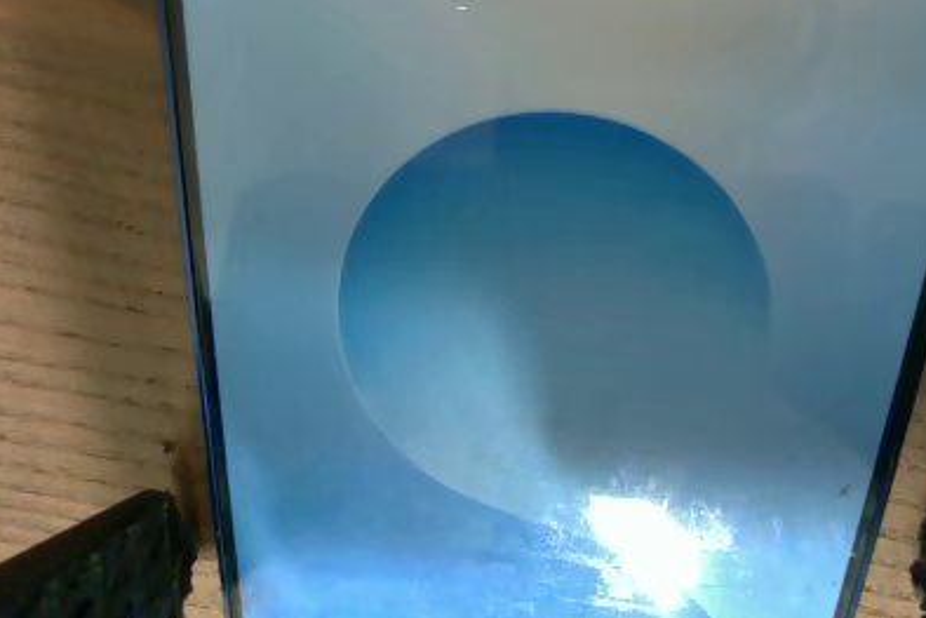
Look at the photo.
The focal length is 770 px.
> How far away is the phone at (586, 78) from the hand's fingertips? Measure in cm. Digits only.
5.6
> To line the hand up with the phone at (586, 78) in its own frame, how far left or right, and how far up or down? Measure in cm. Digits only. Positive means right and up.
(0.3, 5.6)
